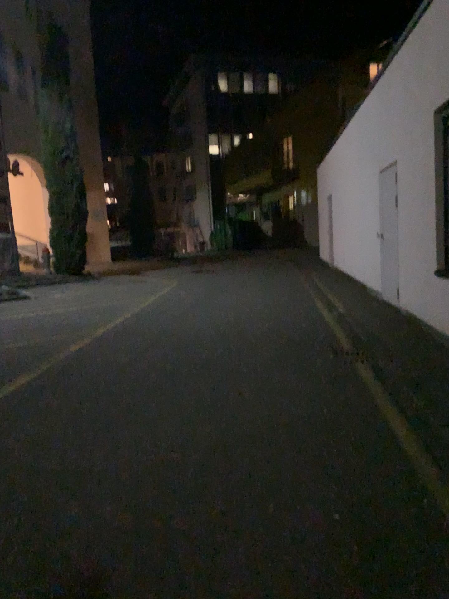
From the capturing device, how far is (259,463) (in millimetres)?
2947

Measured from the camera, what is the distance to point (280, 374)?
4.66m

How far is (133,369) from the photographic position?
4996mm

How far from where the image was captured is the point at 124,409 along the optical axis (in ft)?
12.7

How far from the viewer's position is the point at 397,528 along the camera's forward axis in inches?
90.4

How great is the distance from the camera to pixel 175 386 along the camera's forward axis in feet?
14.5

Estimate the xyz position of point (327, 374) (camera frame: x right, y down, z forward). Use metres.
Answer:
(0.97, 0.76, 4.59)

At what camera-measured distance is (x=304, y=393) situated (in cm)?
413

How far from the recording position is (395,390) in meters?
4.10

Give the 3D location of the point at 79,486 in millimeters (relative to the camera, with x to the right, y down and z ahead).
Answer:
(-802, 1079, 2746)

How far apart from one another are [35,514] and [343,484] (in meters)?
1.62

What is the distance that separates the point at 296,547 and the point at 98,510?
40.0 inches

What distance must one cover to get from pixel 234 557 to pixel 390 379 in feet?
8.81

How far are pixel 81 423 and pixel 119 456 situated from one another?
65cm

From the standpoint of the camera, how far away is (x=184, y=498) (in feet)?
8.52

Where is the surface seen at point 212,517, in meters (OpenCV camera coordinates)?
(-0.05, 1.10, 2.42)

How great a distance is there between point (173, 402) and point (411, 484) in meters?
1.95
